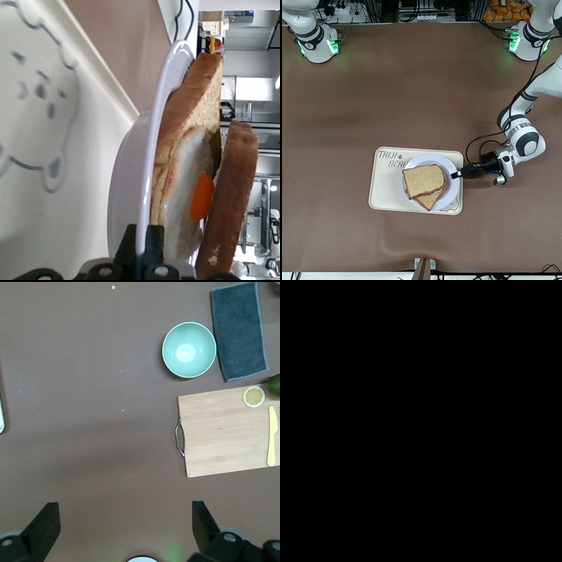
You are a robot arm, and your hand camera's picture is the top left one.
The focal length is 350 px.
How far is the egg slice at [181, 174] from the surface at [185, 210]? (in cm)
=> The vector from the egg slice at [181, 174] to the surface at [185, 210] has a length of 2.1 cm.
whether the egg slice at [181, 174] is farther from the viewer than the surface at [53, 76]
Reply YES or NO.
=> NO
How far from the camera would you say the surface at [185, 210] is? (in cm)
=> Along the camera's viewing axis, the surface at [185, 210] is 19.8 cm out.
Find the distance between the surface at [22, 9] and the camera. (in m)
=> The range from the camera to the surface at [22, 9] is 0.189 m.
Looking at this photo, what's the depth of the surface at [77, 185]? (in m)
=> The surface at [77, 185] has a depth from the camera of 0.278 m.
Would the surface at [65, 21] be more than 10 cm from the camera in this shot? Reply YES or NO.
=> YES
